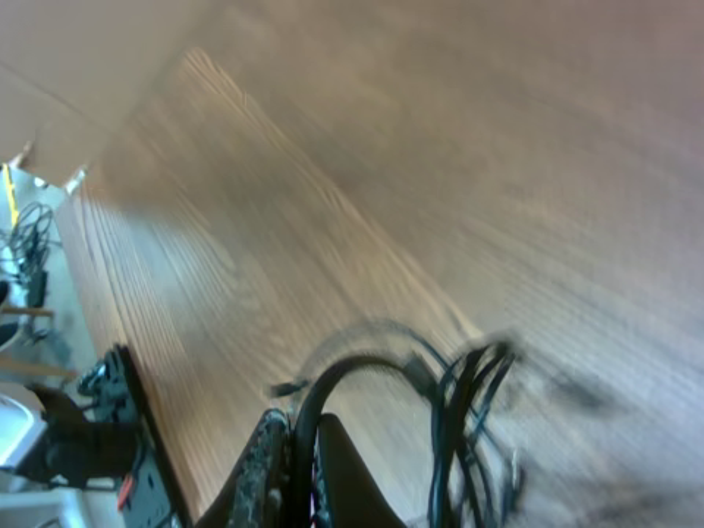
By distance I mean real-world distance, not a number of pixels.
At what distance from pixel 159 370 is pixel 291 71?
1.485 ft

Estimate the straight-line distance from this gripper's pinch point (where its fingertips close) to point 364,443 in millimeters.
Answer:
379

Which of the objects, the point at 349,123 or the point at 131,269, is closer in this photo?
the point at 349,123

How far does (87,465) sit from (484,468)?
15.21 inches

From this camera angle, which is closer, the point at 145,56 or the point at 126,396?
the point at 126,396

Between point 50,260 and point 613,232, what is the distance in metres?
2.633

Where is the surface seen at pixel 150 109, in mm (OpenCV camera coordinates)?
(-363, -279, 825)

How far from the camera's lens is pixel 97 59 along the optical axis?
760 mm

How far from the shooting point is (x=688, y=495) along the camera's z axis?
338 mm

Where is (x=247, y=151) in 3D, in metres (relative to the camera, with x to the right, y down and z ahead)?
(-0.149, -0.159, 0.663)

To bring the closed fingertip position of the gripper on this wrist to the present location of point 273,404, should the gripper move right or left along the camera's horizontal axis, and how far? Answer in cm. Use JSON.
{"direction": "left", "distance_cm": 7.7}

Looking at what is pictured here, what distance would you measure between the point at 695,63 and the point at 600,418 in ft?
1.022

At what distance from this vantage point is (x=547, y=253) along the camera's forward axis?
0.431 meters

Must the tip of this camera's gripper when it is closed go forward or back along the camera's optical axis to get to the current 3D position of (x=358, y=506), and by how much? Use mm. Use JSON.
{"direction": "back", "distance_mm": 35}

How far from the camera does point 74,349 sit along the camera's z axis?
201.0cm

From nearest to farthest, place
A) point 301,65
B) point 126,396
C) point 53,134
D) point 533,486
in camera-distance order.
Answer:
1. point 533,486
2. point 126,396
3. point 301,65
4. point 53,134

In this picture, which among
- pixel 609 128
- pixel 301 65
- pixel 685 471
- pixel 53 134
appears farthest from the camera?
pixel 53 134

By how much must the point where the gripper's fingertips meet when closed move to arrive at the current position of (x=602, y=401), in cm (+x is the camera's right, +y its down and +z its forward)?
(19.7, 7.0, 28.2)

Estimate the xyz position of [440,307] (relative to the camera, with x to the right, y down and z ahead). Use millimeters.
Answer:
(83, 41, 460)

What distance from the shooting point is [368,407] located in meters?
0.460

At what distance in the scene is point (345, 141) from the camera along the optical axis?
1.912 feet

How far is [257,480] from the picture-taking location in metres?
0.065

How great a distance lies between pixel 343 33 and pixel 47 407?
0.577 m

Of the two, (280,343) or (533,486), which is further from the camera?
(280,343)

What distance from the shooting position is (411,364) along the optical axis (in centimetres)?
45.4

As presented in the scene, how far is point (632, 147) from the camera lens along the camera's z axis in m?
0.428

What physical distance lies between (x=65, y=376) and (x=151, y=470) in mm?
1782
